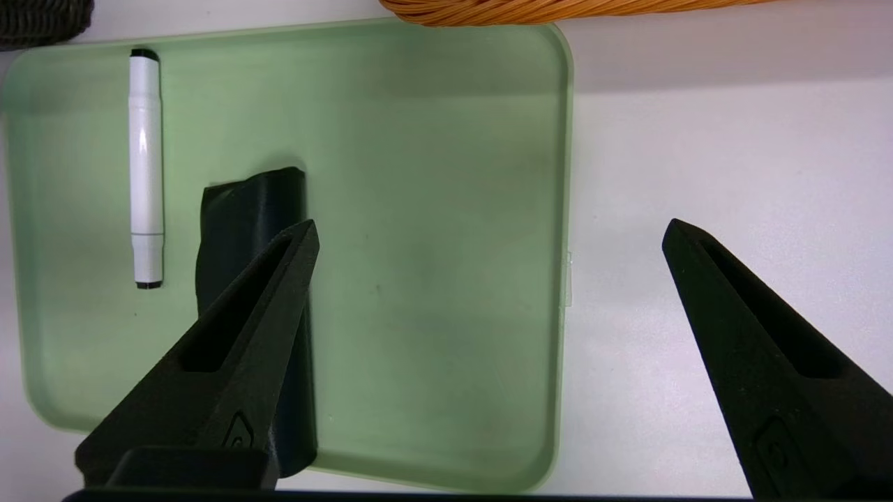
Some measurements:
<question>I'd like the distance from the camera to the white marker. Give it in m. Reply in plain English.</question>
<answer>It's about 0.286m away.</answer>
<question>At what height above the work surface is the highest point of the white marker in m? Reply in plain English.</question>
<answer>Its top is 0.016m up.</answer>
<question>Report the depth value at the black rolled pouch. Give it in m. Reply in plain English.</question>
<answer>It's about 0.248m away.</answer>
